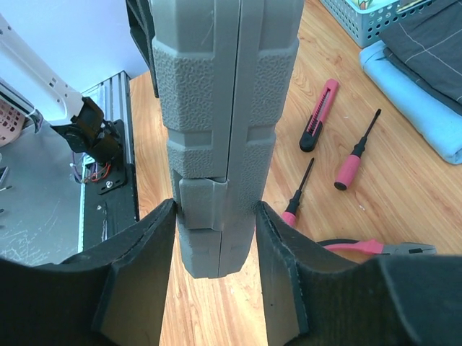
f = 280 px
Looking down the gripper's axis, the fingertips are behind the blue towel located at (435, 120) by 0.224 m.
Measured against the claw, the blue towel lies right.
